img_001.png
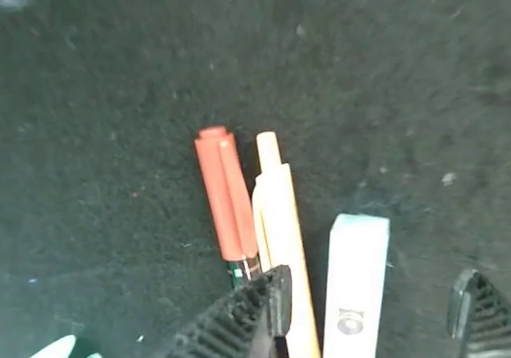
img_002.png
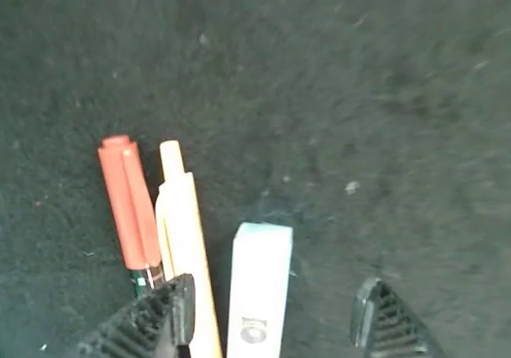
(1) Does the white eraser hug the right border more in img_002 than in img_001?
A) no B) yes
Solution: A
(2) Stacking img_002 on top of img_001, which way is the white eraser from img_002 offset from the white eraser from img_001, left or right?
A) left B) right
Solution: A
